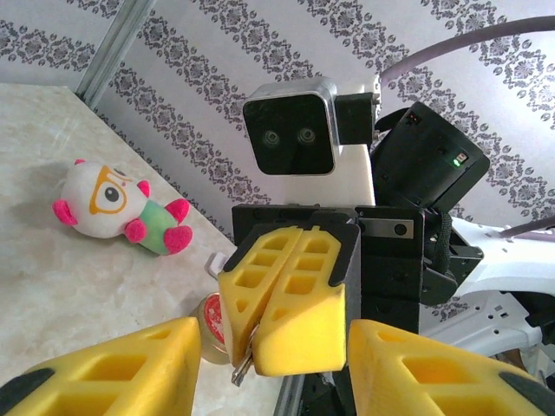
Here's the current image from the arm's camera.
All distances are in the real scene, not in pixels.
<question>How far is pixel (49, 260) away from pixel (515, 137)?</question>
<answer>Approx. 31.2 inches.</answer>
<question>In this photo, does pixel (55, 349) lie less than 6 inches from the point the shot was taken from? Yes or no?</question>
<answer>No.</answer>
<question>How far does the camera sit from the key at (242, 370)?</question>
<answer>Approx. 4.5 inches.</answer>
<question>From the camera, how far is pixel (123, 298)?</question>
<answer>Approx. 17.8 inches.</answer>
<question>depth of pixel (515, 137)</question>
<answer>Approx. 25.1 inches.</answer>
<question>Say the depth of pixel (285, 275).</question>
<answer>Approx. 5.2 inches.</answer>
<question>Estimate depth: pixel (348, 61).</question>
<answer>Approx. 25.7 inches.</answer>
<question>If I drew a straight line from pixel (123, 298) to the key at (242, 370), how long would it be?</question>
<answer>Approx. 15.4 inches.</answer>
